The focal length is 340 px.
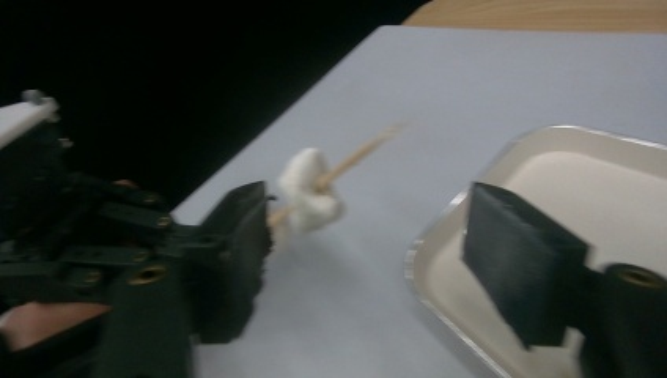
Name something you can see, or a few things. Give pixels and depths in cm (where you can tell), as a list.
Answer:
- tray (581, 181): 21.0 cm
- skewered marshmallow (310, 196)

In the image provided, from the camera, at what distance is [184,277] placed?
7.0 centimetres

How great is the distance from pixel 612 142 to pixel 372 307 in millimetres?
178

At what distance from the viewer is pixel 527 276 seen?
0.244ft

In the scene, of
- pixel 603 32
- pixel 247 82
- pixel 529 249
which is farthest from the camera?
pixel 247 82

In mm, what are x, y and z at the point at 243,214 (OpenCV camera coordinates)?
(-22, 6, 82)

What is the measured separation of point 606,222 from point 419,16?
1.387ft

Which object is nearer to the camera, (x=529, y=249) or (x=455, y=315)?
(x=529, y=249)

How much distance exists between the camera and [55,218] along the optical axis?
0.556ft

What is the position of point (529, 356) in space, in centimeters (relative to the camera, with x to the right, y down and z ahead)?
(9.7, 8.3, 16.8)

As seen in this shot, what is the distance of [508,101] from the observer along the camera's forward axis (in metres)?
0.286

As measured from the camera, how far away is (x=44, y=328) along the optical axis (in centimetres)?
16.3

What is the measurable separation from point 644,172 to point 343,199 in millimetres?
205

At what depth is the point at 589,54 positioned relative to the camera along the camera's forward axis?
27.6cm

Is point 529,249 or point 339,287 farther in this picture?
point 339,287

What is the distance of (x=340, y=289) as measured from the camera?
25.0 cm

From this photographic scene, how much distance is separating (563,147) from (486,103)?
8.7 cm

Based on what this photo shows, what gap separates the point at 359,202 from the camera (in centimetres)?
29.6
